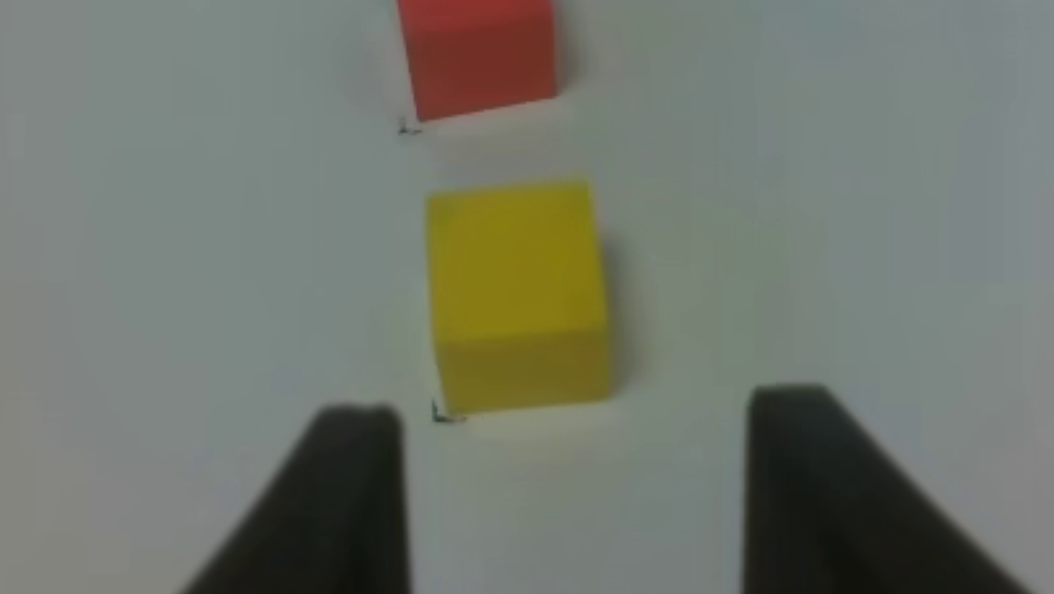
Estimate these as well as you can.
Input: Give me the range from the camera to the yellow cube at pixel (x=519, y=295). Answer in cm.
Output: The depth is 36 centimeters.
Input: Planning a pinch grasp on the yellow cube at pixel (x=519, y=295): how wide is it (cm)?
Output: It's about 4 centimeters across.
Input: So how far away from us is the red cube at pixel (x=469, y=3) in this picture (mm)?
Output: The camera is 413 millimeters from the red cube at pixel (x=469, y=3).
